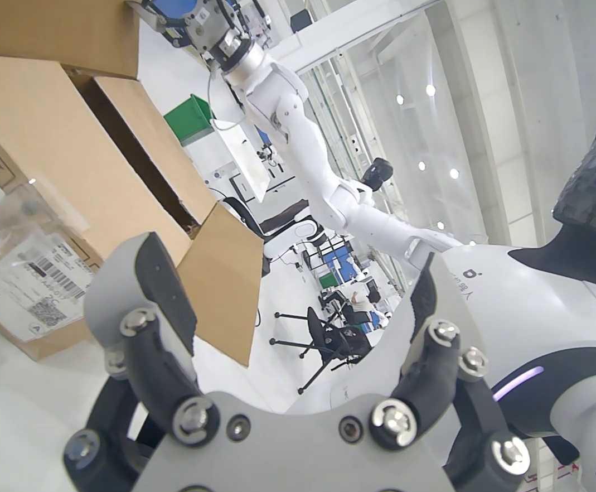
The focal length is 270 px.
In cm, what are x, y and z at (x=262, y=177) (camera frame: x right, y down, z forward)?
(-27.3, -53.8, 207.5)

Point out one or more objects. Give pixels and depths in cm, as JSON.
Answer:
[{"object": "box", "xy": [37, 130], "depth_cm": 19.3}]

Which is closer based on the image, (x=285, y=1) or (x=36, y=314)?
(x=36, y=314)

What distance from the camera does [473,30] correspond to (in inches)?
145.05

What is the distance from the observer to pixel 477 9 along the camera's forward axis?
3557 millimetres

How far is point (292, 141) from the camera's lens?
1.496 ft

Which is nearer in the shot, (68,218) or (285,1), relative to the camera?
(68,218)

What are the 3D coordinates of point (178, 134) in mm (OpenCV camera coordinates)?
(-914, -850, 1970)

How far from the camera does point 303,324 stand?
3509 mm

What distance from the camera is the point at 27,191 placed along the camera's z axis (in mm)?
183

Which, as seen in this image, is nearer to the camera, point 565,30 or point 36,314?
point 36,314

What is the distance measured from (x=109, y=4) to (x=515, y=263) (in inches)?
25.47

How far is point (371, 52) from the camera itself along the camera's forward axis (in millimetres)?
5313

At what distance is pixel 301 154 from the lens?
471 millimetres

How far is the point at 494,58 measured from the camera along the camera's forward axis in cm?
382.0

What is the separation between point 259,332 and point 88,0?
2418 mm

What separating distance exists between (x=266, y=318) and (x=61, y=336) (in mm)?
2540

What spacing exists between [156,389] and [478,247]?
53.8cm
